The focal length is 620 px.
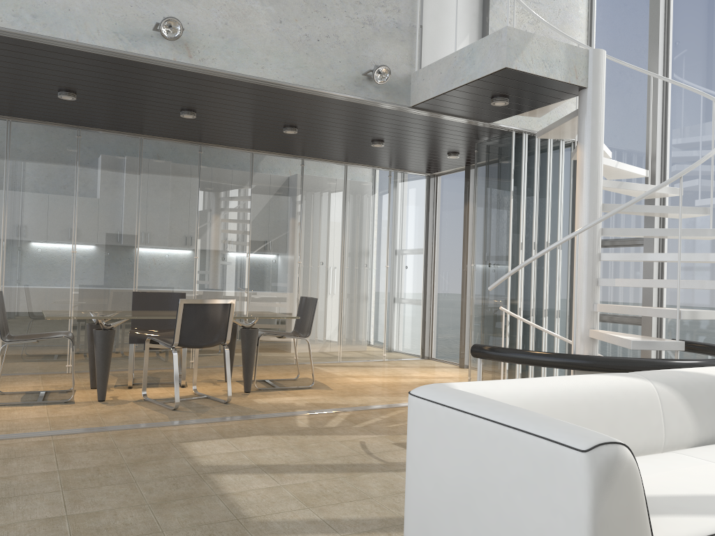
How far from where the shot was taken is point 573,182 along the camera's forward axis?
21.8ft

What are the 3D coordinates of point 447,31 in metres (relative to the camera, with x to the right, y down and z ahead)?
(0.85, -2.23, 5.85)

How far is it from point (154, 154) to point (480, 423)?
20.0 ft

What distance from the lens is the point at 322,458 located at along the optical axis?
3.87 meters

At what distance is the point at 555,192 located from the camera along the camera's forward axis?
6.57m

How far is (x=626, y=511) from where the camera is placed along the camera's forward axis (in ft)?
5.67

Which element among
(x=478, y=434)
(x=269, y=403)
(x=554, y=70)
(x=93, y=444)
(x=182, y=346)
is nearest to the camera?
(x=478, y=434)

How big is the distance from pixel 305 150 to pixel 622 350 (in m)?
4.25

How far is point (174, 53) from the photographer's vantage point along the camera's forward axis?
458cm

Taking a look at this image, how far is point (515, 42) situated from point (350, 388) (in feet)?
12.0

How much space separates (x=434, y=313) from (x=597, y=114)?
459cm

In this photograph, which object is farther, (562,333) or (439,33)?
(562,333)

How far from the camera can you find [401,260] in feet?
28.8

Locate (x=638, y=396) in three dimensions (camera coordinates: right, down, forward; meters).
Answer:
(1.30, 0.59, 2.86)

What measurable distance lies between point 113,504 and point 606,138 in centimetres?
569

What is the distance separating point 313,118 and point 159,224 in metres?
2.38

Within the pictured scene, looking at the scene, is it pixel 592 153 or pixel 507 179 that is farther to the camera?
pixel 507 179

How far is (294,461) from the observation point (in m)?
3.79

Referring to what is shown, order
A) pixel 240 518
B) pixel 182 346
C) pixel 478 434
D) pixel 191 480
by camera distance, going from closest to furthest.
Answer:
pixel 478 434 → pixel 240 518 → pixel 191 480 → pixel 182 346

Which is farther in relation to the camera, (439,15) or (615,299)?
(615,299)

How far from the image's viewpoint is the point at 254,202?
7780 mm

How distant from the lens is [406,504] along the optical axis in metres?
2.44

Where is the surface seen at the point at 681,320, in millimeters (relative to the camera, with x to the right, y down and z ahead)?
(2951, 480, 5635)
